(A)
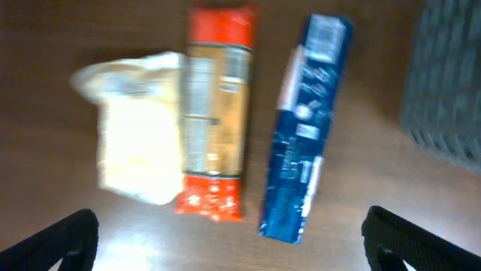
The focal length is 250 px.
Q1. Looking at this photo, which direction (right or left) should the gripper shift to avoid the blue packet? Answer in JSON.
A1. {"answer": "left"}

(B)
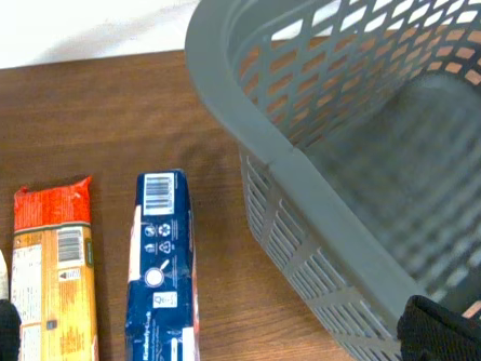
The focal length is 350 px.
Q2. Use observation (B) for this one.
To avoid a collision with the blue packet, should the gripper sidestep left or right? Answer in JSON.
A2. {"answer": "right"}

